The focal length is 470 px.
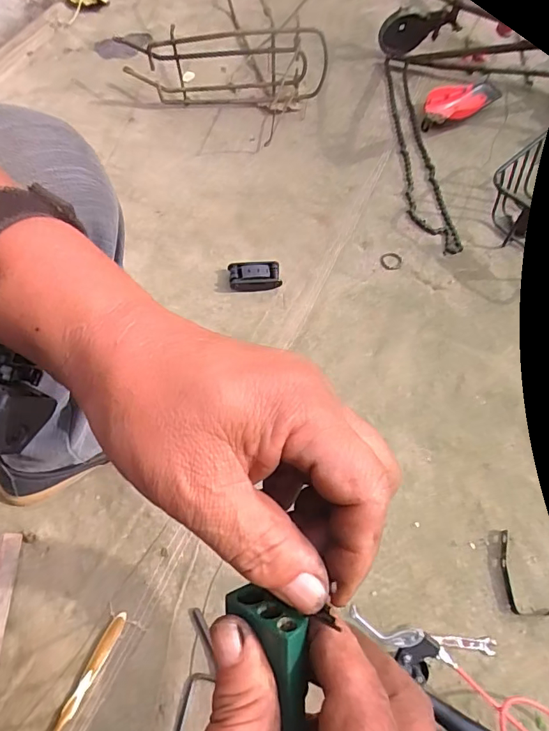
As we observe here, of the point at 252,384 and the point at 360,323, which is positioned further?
the point at 360,323

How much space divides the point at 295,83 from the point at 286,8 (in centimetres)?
32.6

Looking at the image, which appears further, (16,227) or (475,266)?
(475,266)

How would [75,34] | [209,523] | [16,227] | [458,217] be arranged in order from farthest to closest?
1. [75,34]
2. [458,217]
3. [16,227]
4. [209,523]

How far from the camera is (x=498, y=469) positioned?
0.677 m

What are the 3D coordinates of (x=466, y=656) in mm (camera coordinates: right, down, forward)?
(236, 358, 579)

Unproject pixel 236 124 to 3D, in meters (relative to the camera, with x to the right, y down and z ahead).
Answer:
(-0.073, -0.463, 0.907)

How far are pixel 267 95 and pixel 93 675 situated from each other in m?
0.972

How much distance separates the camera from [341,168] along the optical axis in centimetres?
87.8

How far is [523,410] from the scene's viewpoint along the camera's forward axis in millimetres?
707

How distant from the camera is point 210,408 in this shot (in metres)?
0.155

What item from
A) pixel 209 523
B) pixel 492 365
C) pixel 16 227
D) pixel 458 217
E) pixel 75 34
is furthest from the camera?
pixel 75 34

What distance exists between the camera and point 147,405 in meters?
0.159

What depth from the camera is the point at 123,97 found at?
38.23 inches

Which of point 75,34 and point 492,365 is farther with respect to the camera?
point 75,34

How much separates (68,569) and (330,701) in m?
0.570

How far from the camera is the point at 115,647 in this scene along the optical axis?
576 millimetres

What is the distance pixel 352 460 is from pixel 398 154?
2.852ft

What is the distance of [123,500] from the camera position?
25.58 inches

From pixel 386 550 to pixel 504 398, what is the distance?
0.962ft

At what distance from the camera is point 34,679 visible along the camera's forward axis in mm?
557

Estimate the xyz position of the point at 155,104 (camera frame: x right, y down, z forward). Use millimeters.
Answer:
(-239, -524, 948)

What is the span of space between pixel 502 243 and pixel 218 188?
512 millimetres
